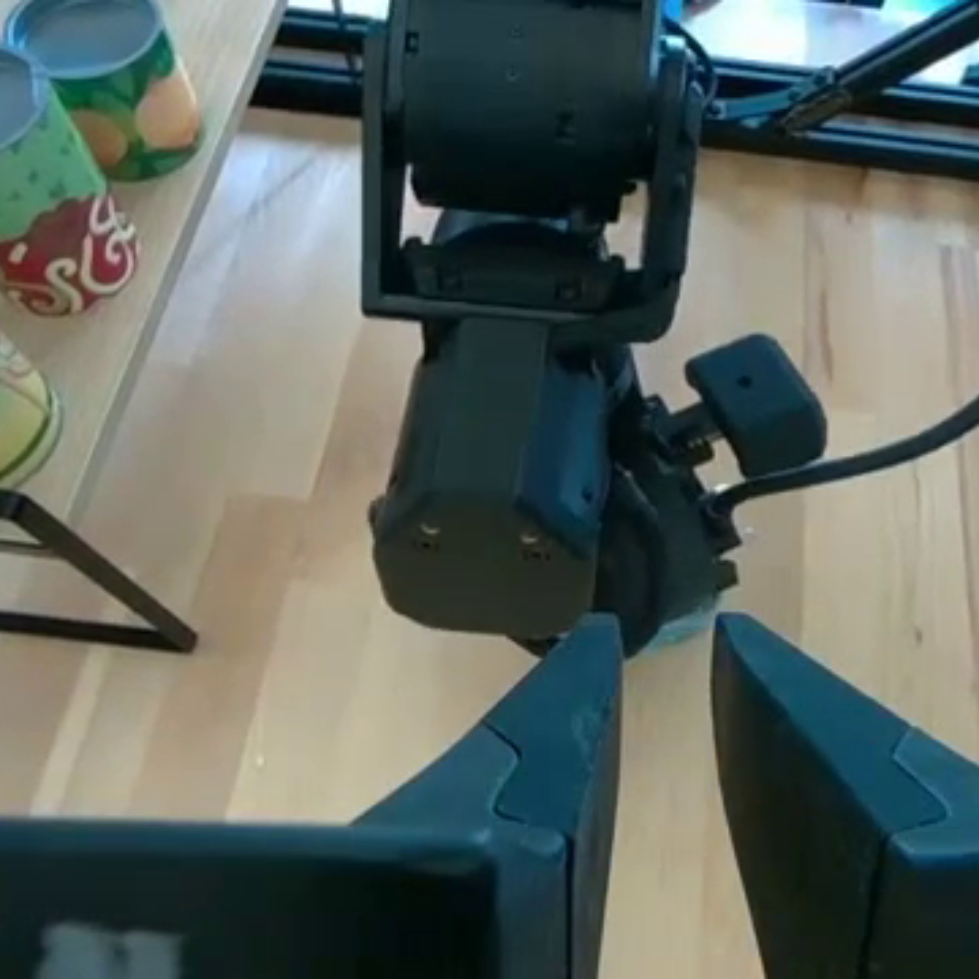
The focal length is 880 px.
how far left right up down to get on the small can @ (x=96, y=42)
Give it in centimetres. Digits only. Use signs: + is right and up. -21.9, 11.2
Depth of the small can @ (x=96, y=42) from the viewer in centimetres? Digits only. 37.4
